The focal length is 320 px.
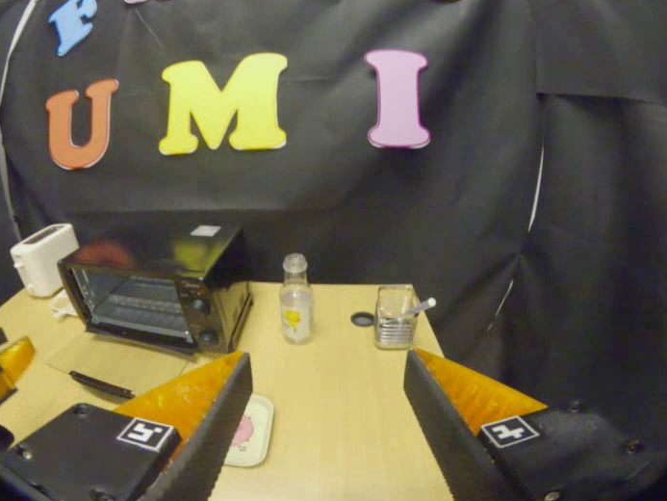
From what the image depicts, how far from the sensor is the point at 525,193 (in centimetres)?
76.4

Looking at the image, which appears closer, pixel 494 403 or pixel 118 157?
pixel 494 403

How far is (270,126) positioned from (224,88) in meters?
0.176

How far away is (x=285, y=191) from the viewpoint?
772 millimetres

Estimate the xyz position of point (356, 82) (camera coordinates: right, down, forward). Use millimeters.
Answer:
(61, -466, 653)

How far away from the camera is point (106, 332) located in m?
0.495

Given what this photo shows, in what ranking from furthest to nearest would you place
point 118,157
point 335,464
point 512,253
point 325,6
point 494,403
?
point 512,253, point 118,157, point 325,6, point 335,464, point 494,403

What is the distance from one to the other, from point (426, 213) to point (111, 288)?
81.9cm

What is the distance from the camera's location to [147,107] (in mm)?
648

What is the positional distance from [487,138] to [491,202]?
8.13 inches

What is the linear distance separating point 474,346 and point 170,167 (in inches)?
47.76

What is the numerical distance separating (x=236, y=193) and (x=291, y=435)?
65.3 centimetres

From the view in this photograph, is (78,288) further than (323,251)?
No

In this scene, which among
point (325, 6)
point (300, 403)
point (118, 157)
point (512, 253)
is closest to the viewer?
point (300, 403)

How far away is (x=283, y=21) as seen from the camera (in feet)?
1.878

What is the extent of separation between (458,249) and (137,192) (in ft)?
3.137

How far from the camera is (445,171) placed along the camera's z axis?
75.2 centimetres

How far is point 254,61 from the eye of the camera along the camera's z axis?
62.2cm

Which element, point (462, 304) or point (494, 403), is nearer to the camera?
point (494, 403)

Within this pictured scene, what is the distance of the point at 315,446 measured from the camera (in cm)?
35.5

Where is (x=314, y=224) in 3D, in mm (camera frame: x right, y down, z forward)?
(-51, -76, 813)

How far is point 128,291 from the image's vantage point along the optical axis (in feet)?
1.939

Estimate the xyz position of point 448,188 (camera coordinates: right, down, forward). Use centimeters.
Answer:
(31.2, -18.6, 77.2)
